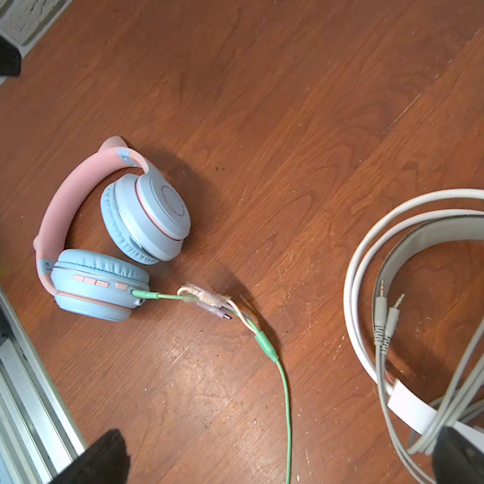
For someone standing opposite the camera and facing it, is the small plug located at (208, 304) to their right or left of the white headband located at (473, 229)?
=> right
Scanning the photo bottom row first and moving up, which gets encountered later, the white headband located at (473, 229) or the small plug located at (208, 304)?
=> the white headband
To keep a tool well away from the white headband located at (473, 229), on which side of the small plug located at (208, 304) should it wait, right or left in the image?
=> left
